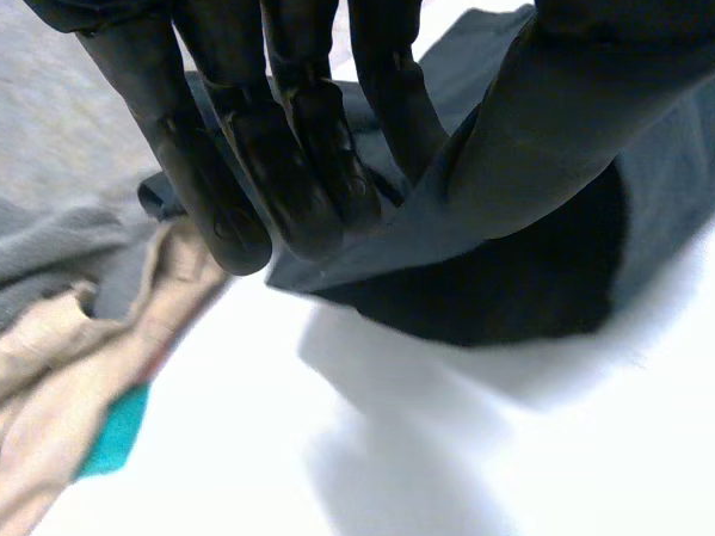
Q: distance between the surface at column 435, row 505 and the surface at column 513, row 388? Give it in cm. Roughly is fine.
7 centimeters.
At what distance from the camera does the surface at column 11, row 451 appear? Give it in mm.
278 millimeters.
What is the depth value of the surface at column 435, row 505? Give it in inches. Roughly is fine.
9 inches.
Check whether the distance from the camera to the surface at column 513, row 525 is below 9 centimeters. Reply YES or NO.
NO.
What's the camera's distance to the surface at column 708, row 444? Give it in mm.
200 millimeters.
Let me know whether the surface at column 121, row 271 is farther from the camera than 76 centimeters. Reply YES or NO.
NO.
